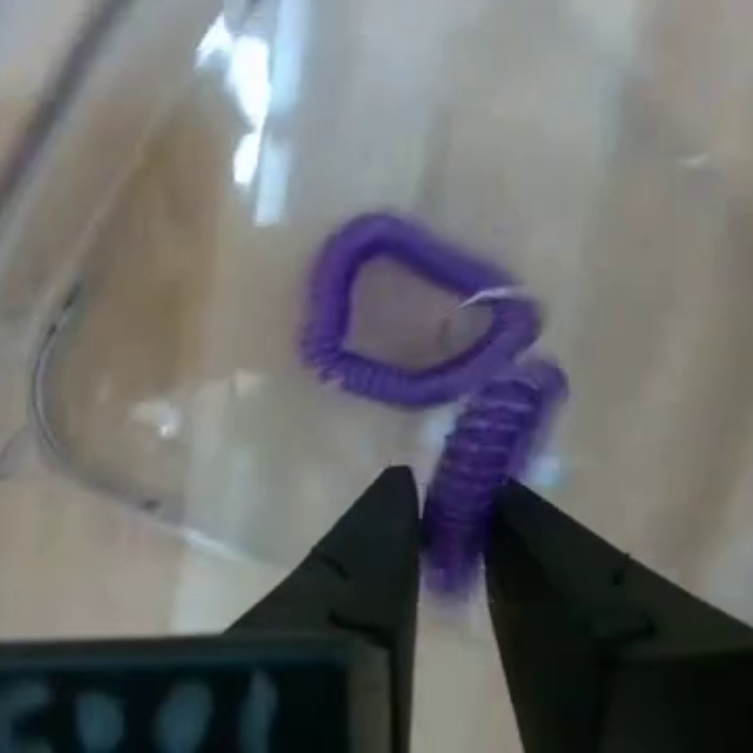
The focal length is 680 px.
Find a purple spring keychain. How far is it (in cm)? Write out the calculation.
Position in the image: (477, 471)
Edge pixels: (442, 451), (506, 483)
Span in the image = sqrt((506 - 442)**2 + (483 - 451)**2) = 72 px
Actual span ~ 1.0 cm
Depth = focal length * actual span / span in the image = 680 * 1.0 / 72 = 9.4 cm
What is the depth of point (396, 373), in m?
0.16
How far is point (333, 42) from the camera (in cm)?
14.1
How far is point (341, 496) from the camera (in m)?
0.17
